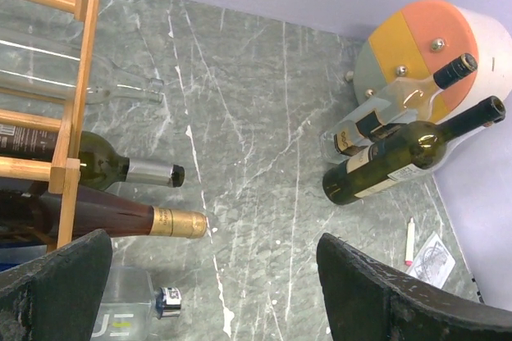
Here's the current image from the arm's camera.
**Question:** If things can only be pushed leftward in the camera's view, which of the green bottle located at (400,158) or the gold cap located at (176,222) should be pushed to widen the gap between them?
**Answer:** the gold cap

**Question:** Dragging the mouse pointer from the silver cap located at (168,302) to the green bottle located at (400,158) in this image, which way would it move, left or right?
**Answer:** right

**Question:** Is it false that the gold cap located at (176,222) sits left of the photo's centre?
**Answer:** no

